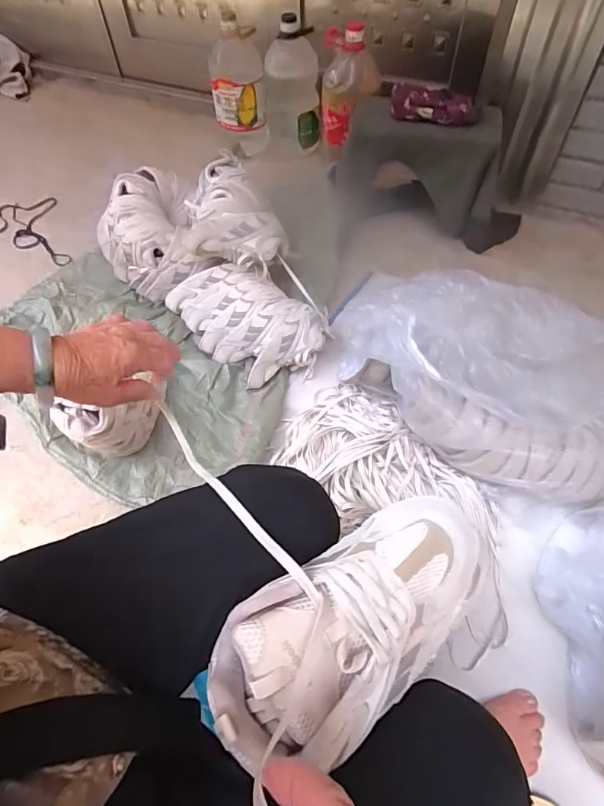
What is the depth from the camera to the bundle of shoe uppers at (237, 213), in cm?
96.0
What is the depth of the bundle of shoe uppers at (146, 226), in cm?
106.0
